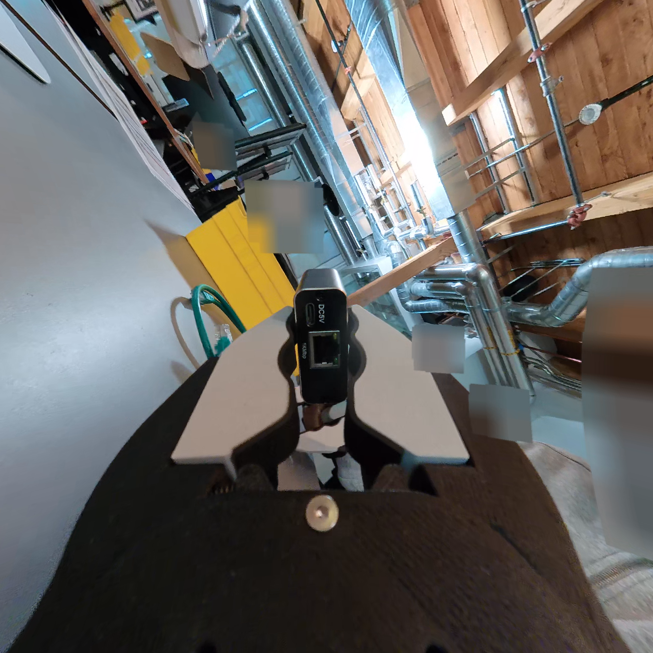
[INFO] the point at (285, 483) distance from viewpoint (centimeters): 24.0
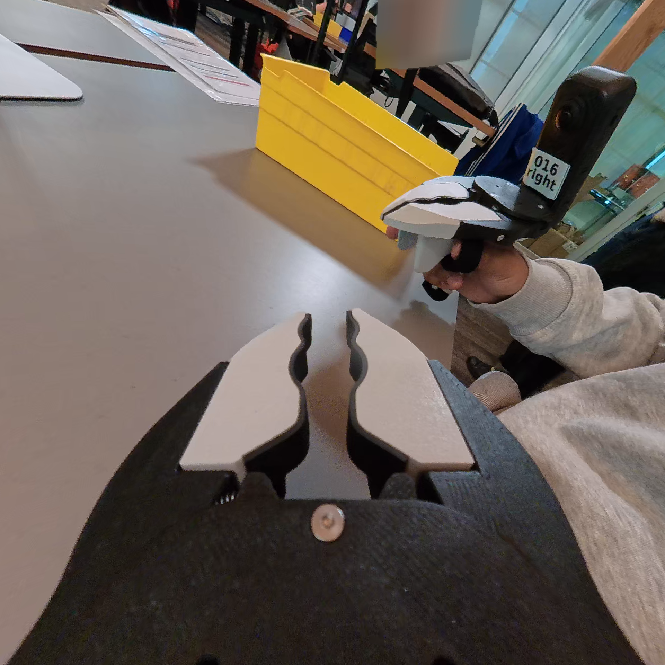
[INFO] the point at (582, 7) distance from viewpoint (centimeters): 412.4
